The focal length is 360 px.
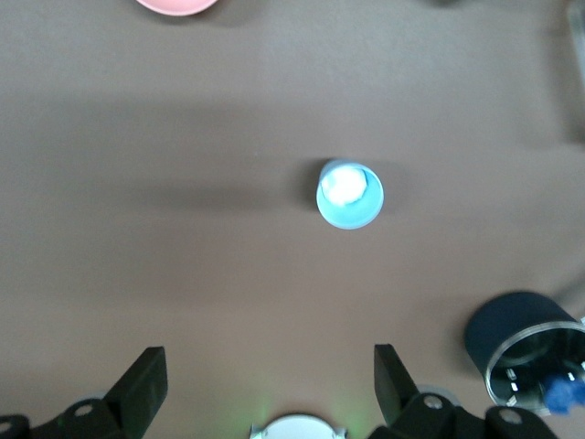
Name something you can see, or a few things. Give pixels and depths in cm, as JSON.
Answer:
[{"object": "black pot", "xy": [525, 346], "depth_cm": 53.6}]

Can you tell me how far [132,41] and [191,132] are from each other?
0.12m

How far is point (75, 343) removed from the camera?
589mm

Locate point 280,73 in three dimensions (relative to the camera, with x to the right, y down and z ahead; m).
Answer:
(-0.018, -0.179, 0.428)

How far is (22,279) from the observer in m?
0.54

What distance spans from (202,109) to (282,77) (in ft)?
0.35

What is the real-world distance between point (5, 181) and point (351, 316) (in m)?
0.54

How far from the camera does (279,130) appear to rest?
1.490 ft

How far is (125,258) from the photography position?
0.53 metres

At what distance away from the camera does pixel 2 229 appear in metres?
0.51

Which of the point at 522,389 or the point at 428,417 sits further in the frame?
the point at 522,389

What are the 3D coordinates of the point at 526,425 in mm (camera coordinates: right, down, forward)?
(60, 53, 91)

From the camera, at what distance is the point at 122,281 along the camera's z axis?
541 mm

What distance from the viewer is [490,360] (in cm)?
50.2

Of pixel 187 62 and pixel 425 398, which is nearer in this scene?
pixel 425 398

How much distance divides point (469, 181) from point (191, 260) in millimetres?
412

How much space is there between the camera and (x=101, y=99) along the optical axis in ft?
1.43

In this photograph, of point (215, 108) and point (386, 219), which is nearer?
point (215, 108)
